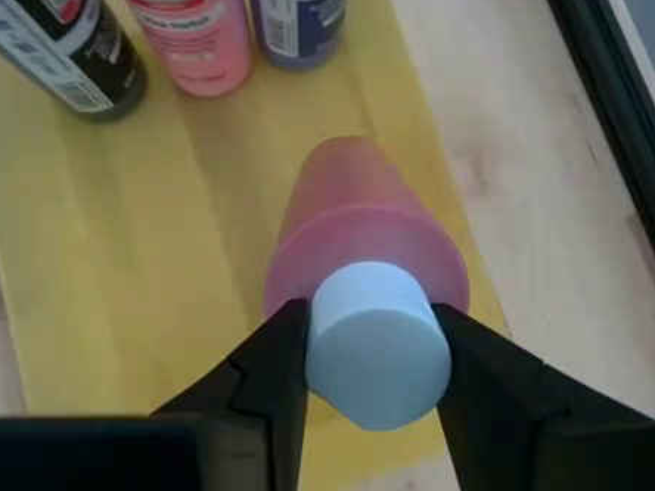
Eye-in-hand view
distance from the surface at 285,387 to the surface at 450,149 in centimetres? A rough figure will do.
Close to 23 centimeters.
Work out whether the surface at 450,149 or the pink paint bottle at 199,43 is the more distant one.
It would be the surface at 450,149.
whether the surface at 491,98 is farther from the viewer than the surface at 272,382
Yes.
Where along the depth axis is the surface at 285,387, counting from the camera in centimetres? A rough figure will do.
It's roughly 7 centimeters from the lens.
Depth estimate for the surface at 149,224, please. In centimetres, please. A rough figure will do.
The surface at 149,224 sits about 26 centimeters away.
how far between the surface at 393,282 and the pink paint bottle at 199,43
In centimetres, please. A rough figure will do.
Around 16 centimeters, point to point.
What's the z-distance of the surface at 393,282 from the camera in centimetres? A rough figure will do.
10 centimeters.
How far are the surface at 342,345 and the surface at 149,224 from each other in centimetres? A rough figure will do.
Roughly 20 centimeters in a straight line.
